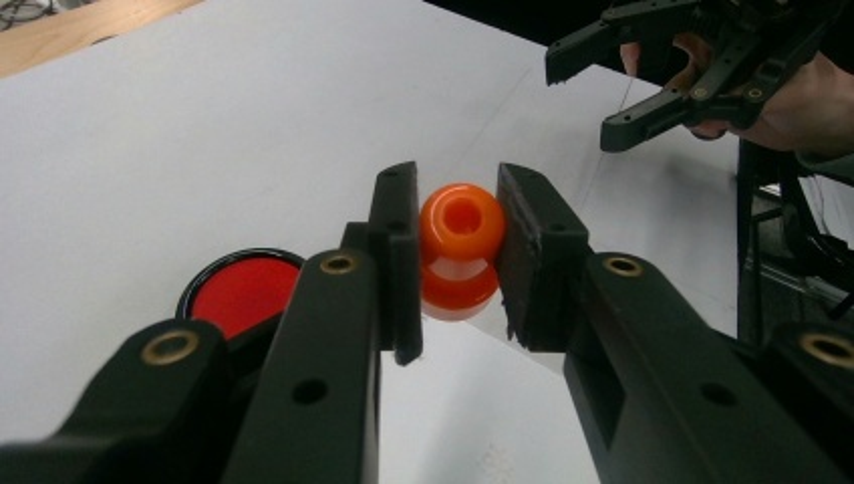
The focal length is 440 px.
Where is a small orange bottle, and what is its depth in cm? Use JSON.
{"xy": [460, 218], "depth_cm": 10.5}
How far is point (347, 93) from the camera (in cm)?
34.8
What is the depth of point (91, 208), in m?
0.241
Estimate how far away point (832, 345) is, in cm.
6.3
